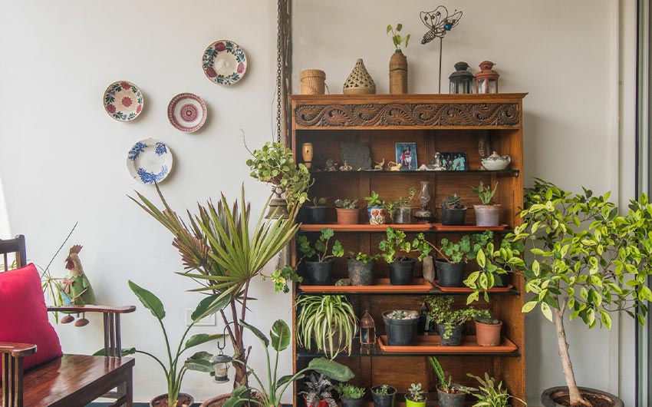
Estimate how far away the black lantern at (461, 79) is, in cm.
272.9
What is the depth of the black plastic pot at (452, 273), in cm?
261.5
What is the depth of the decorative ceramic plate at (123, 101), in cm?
292.4
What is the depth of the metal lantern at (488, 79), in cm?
269.7
